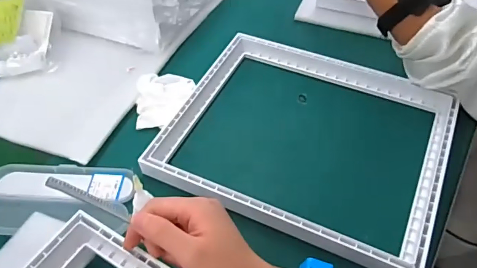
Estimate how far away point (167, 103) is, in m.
0.55
